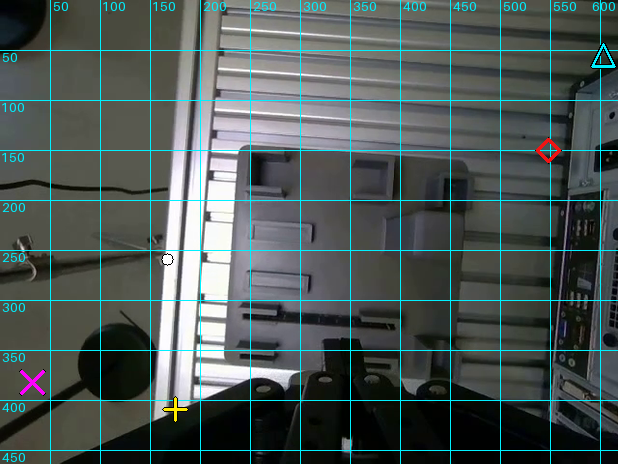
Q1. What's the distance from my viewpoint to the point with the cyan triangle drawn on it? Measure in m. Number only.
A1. 0.360

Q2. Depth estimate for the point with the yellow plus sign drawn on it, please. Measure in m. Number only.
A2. 0.367

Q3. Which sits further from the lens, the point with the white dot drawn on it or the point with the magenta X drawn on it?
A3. point with the magenta X drawn on it

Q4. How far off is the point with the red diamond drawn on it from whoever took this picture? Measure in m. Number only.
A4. 0.362

